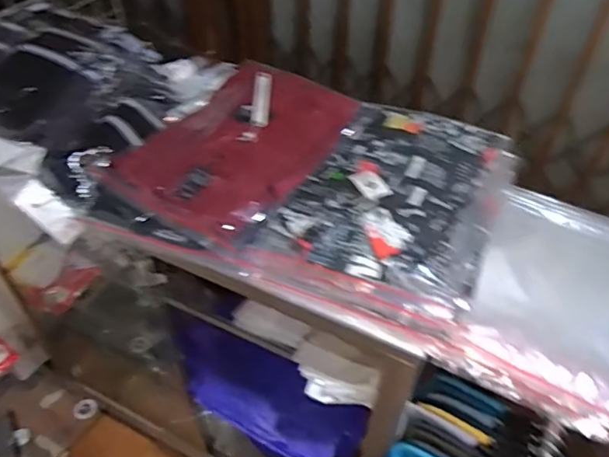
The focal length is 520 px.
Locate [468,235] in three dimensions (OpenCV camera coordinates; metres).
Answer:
(0.228, 0.010, 0.713)

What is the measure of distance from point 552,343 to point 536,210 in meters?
0.32

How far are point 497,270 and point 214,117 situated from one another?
22.51 inches

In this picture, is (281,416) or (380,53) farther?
(380,53)

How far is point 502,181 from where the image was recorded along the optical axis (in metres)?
0.82

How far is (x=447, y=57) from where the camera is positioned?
1.77 meters

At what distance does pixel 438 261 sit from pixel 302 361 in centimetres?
30.2

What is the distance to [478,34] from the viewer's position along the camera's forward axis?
170.0cm

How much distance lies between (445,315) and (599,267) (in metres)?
0.51

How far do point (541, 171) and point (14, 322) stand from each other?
1757 mm

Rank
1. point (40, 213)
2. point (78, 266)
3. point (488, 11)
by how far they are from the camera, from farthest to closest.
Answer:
point (488, 11)
point (78, 266)
point (40, 213)

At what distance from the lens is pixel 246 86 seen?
3.008 feet

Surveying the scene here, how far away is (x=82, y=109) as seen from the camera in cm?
80.7

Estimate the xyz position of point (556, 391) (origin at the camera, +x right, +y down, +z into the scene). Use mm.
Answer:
(377, 243, 758)

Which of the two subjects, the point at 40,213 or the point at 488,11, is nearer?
the point at 40,213

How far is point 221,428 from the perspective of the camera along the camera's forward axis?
148.6cm

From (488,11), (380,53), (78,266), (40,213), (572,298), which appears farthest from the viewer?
(380,53)

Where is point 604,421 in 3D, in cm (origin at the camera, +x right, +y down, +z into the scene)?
(43.6, 28.0, 73.3)

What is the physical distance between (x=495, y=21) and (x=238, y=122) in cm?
120.2

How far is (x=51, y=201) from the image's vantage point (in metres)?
0.78

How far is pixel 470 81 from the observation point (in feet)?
5.91

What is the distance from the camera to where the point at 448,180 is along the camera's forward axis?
0.76m

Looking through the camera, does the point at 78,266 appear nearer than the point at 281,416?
No
